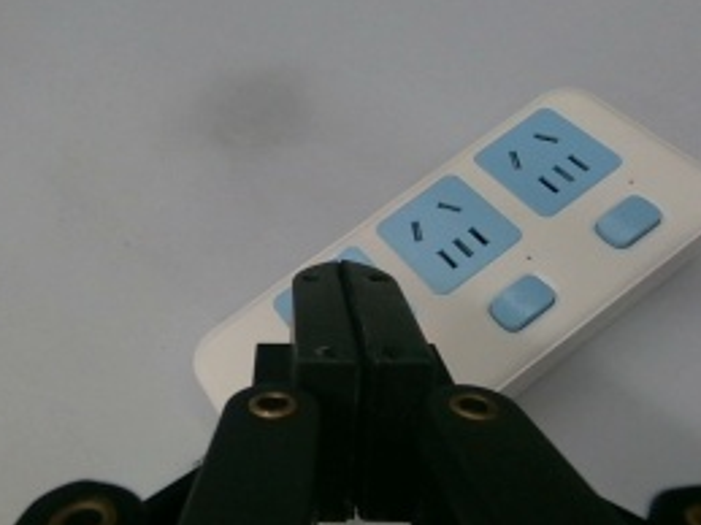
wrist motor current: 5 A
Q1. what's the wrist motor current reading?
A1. 5 A

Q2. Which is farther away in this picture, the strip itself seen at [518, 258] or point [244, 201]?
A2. point [244, 201]

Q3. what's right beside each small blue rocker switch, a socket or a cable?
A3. a blue socket

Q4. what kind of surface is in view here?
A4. plain light grey surface

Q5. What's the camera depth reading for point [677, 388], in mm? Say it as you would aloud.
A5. one hundred eighty-nine millimetres

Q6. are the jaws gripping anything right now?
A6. no, they look closed and empty

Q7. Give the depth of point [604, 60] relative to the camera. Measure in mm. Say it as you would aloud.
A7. two hundred fifty-four millimetres

